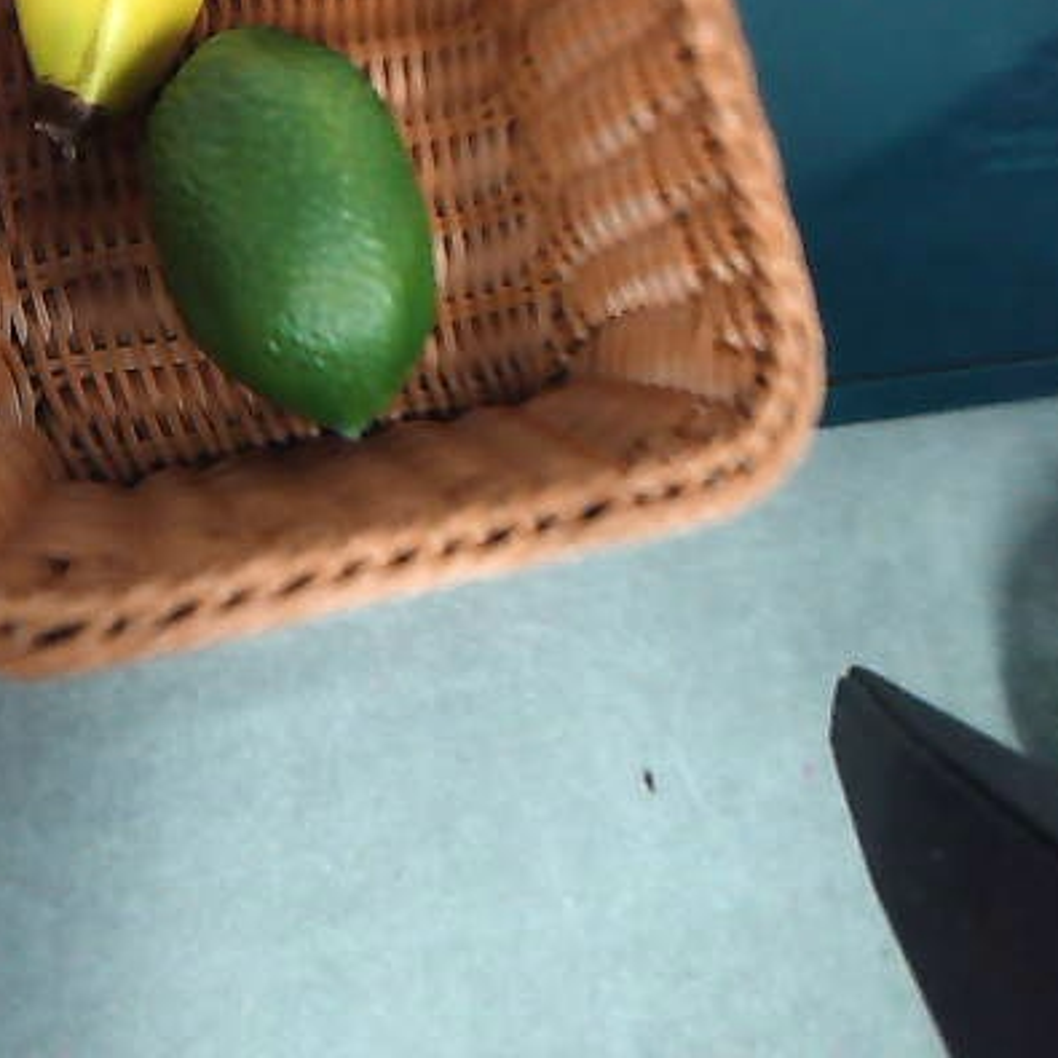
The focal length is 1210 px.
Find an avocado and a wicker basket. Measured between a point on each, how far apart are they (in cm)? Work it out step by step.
Avocado: pixel (293, 223), depth ≈ 24.1 cm
Wicker basket: pixel (320, 550), depth ≈ 22.8 cm
Gap across the image ≈ 6.4 cm
Depth gap = 24.1 − 22.8 = 1.3 cm
Distance = √(gap across the image² + depth gap²) = √(6.4² + 1.3²) = 6.5 cm
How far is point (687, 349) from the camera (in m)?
0.270
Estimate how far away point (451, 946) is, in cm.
28.4
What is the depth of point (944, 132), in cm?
34.6
